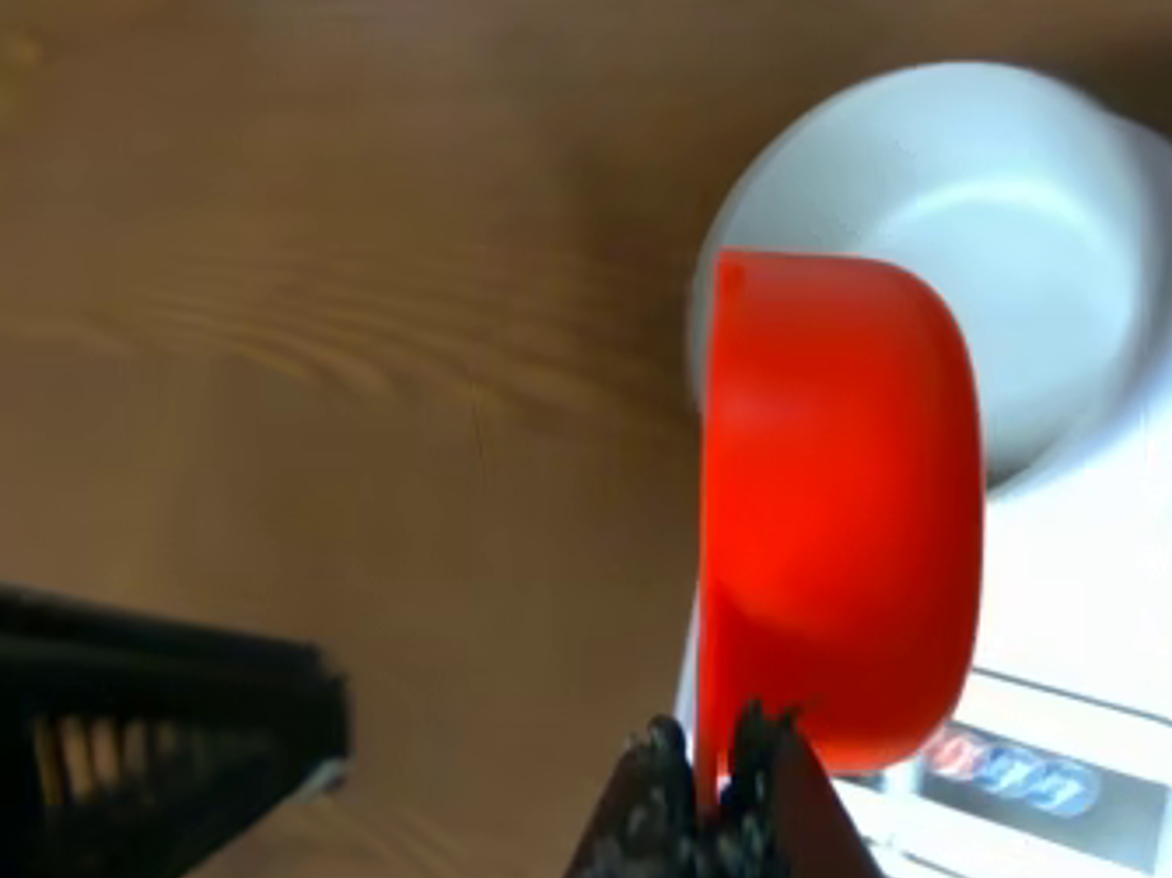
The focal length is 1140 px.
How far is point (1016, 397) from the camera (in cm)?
30.0
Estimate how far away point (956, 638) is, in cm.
10.6
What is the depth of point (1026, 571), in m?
0.30
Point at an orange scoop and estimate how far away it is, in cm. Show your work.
Position in the image: (844, 411)
Endpoints: (706, 520), (982, 527)
Apparent span = sqrt((982 - 706)**2 + (527 - 520)**2) = 276 px
Physical span ~ 2.7 cm
Distance from the camera = focal length * physical span / apparent span = 1140 * 2.7 / 276 = 11.2 cm
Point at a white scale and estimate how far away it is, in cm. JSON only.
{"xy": [1047, 823], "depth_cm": 29.1}
